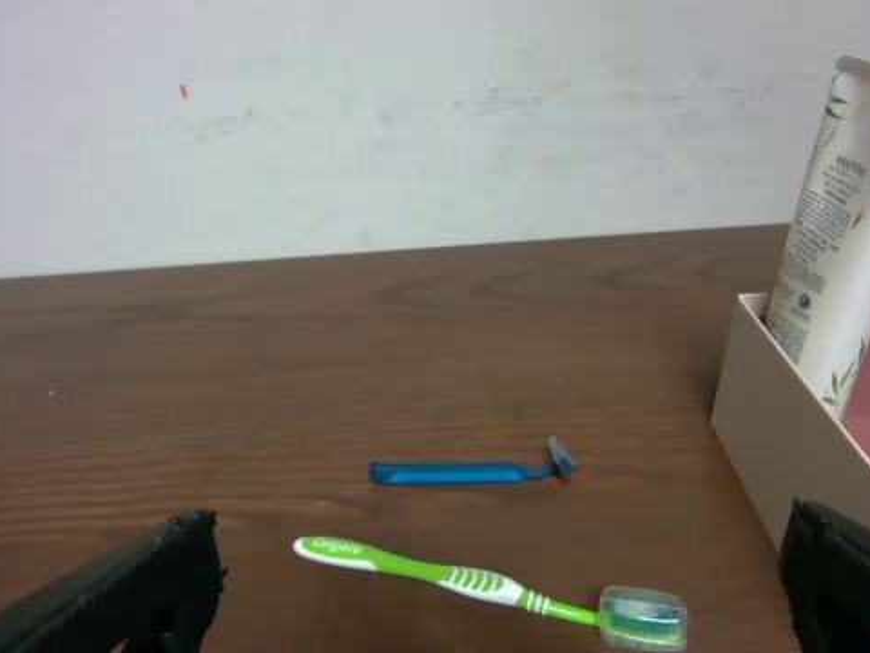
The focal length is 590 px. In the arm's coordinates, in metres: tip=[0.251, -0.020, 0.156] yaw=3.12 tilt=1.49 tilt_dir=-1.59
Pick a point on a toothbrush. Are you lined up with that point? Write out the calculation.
Toothbrush: at (638, 617)
Going straight down, the gripper lands: below the image
Gap right in the image ~ 0.063 m
Gap up in the image ~ 0.085 m
Image right, in the arm's axes = (cos(yaw), sin(yaw)) = (cos(3.12), sin(3.12)) = (-1.000, 0.022)
Image up, in the arm's axes = (-sin(yaw), cos(yaw)) = (-0.022, -1.000)
Move = gap right * image right + gap up * image up = 0.063 * (-1.000, 0.022) + 0.085 * (-0.022, -1.000) = (-0.065, -0.084) m
Goal = tip + move = (0.251, -0.020) + (-0.065, -0.084) = (0.186, -0.104) m
Length of the move = sqrt((-0.065)**2 + (-0.084)**2) = 0.106 m
Lined up (within 0.02 m)? 0.106 >= 0.02, so no
